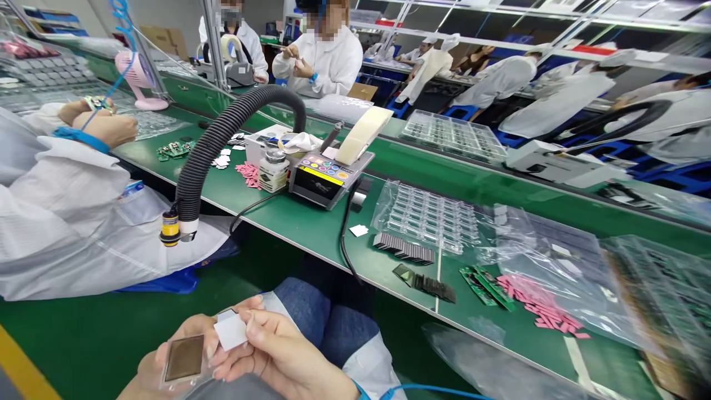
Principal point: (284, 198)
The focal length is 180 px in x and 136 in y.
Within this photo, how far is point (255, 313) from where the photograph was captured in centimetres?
19.8

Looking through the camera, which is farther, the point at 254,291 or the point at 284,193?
the point at 254,291

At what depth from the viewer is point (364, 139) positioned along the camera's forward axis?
0.251 meters

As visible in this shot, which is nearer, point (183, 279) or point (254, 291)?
point (183, 279)

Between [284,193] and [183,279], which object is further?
[183,279]

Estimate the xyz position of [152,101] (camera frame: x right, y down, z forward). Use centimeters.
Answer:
(-46.7, -45.5, 62.0)

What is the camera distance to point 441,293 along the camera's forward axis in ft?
0.958

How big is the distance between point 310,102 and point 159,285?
4.491ft

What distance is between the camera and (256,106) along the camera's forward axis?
0.743 ft

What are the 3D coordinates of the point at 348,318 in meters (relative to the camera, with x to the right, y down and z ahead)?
(0.155, 0.381, 0.417)

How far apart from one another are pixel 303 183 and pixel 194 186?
0.206m

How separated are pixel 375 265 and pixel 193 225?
1.052 feet

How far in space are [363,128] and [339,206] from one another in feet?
0.737

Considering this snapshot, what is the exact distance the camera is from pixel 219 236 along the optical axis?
502 millimetres

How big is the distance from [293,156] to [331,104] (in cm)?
62.2

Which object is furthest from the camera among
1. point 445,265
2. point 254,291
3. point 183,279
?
point 254,291

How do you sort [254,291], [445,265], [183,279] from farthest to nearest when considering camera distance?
[254,291] → [183,279] → [445,265]

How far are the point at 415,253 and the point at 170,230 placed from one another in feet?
1.314

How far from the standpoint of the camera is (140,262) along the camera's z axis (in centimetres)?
42.2

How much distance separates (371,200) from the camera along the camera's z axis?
0.427 meters

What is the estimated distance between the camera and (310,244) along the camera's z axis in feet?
1.119

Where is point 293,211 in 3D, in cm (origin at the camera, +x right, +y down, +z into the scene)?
(2.0, 4.0, 38.8)

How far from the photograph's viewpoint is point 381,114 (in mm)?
249
